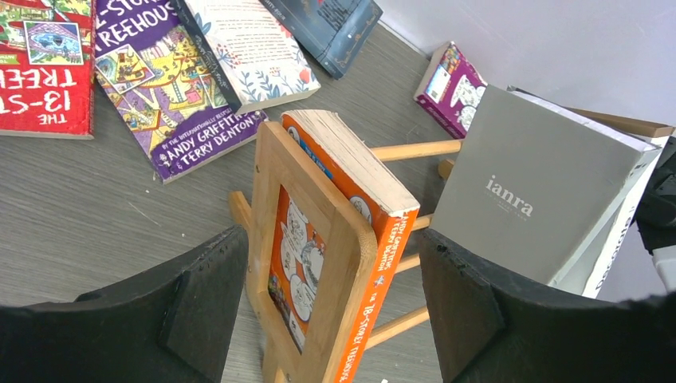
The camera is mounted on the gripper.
Of the surface at [548, 52] and the surface at [613, 243], the lower depth value goes to the surface at [613, 243].
Of the surface at [301, 201] and the surface at [194, 163], the lower depth value goes to the surface at [301, 201].
Of the surface at [405, 226] and the surface at [490, 125], the lower depth value goes to the surface at [405, 226].
The surface at [652, 191] has a depth from the camera of 42.6 cm.
